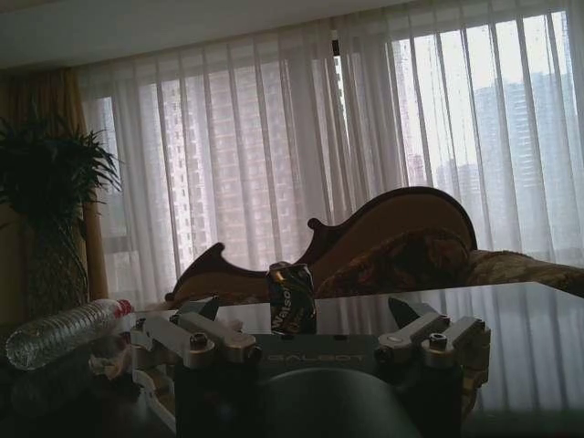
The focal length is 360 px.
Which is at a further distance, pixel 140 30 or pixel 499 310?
pixel 140 30

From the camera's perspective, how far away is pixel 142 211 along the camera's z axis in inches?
104.86

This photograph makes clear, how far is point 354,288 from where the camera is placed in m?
1.583

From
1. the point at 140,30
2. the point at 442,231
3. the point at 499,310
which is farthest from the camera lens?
the point at 140,30

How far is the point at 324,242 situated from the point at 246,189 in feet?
2.890

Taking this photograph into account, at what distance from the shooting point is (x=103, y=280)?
8.598 ft

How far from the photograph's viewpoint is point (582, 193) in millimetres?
2251

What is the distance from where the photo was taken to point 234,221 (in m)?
2.566

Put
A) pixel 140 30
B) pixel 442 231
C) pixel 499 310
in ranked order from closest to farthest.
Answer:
pixel 499 310 → pixel 442 231 → pixel 140 30

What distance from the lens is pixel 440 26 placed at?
7.842 ft

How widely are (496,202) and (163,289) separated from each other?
2399 mm

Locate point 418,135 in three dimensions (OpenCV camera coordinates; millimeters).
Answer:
(882, -585, 2409)

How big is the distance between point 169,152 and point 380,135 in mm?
1526

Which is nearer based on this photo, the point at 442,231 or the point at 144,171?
the point at 442,231

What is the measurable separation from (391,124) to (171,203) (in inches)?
65.80

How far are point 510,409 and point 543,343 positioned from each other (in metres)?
0.140

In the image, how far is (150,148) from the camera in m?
2.655

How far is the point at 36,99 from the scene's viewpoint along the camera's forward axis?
8.482ft

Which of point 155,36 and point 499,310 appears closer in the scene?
point 499,310

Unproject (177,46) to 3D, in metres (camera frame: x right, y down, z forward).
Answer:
(-0.780, -1.237, 2.488)

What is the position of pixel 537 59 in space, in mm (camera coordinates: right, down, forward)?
(1617, -1054, 2295)

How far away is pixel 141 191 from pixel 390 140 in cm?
184.0

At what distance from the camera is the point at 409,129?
7.938 ft
